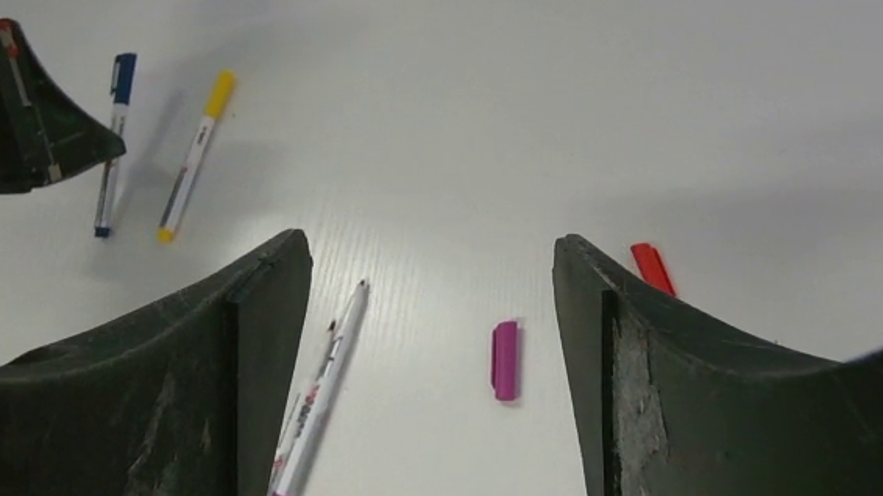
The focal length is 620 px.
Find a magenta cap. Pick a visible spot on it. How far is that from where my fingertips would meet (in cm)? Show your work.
Where the fingertips would meet: at (442, 241), depth ≈ 14.9 cm
Magenta cap: at (507, 333), depth ≈ 34.0 cm
Ahead = object depth − fingertip depth = 34.0 − 14.9 = 19.1 cm
Right of the fingertips ≈ 3.2 cm
Down from the fingertips ≈ 7.3 cm
Total distance = √(ahead² + right² + down²) = √(19.1² + 3.2² + 7.3²) = 20.7 cm
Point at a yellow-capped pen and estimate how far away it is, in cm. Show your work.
Location: (226, 81)
Edge pixels: (162, 241), (229, 71)
Size in pixels = √((229 − 162)² + (241 − 71)²) = 183 px
Physical size ≈ 14.1 cm
Distance = focal length × physical size ÷ size in pixels = 620 × 14.1 ÷ 183 = 47.8 cm
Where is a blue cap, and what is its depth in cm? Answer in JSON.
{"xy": [125, 63], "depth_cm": 47.7}
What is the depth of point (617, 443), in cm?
9.4
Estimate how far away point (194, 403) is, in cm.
8.5
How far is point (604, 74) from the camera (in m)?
0.415
